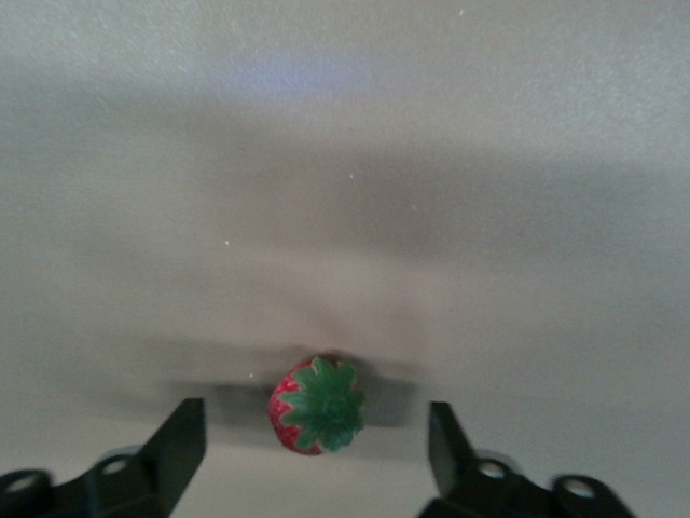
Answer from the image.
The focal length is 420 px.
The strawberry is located 2.8 centimetres from the end effector's fingertips.
